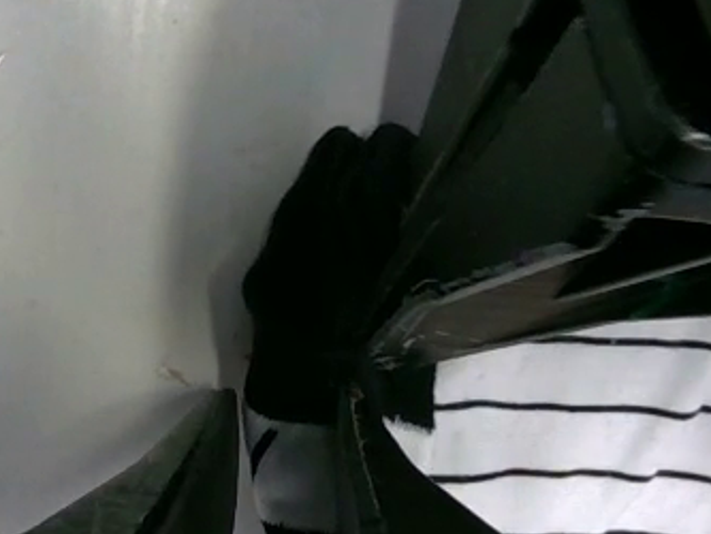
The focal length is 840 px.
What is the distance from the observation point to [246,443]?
0.154 m

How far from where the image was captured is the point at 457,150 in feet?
0.380

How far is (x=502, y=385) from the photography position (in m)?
0.172

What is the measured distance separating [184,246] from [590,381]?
92 millimetres

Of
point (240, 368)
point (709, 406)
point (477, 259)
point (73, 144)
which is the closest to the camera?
point (477, 259)

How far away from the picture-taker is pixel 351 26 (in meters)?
0.144

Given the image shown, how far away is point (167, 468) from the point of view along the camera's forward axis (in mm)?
105

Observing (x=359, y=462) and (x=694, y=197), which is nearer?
(x=694, y=197)

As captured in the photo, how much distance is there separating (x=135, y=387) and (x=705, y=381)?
4.92 inches

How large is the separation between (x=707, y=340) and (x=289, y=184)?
103 millimetres

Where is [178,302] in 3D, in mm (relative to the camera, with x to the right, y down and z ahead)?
(-30, 6, 142)

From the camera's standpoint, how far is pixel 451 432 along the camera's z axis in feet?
0.554

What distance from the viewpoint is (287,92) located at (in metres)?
0.142

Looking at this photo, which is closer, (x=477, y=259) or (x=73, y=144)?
(x=477, y=259)

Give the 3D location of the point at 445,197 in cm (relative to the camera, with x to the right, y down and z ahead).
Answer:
(1.2, -1.0, 11.9)

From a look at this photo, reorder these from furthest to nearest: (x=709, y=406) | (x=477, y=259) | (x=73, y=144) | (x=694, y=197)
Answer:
(x=709, y=406), (x=73, y=144), (x=477, y=259), (x=694, y=197)

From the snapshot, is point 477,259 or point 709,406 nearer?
point 477,259

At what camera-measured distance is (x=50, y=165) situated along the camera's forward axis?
0.127 m

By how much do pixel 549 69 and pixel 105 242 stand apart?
76 millimetres

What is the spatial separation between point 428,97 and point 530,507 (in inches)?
3.59

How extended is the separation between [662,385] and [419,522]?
0.374 feet

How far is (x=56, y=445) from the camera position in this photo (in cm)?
13.8

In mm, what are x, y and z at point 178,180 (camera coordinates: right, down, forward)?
(-29, -14, 137)
